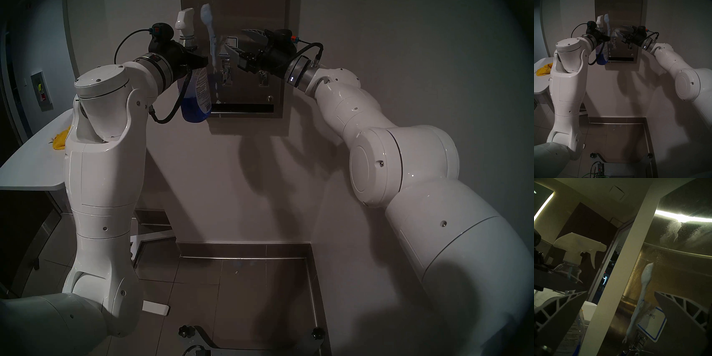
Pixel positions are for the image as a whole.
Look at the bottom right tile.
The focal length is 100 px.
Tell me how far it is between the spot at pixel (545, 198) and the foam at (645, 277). Approx. 2.475 metres
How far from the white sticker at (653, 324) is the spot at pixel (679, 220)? Approx. 0.251 metres
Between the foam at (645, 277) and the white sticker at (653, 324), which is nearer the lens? The white sticker
